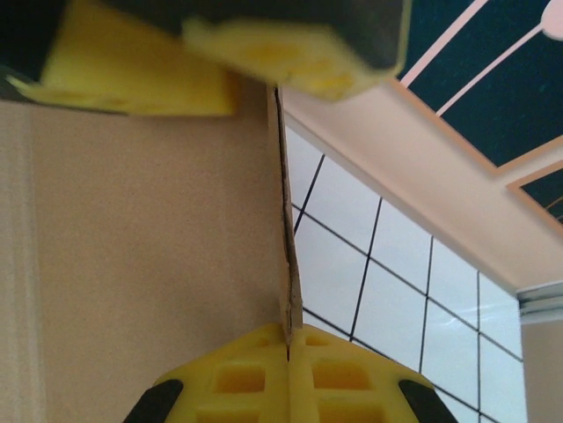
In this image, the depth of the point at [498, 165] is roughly 42.3 cm.
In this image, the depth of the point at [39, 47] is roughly 6.6 cm.
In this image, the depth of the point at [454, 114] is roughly 39.2 cm.
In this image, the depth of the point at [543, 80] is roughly 33.9 cm.
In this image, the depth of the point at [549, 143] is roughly 38.3 cm.
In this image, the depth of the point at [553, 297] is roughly 54.8 cm.
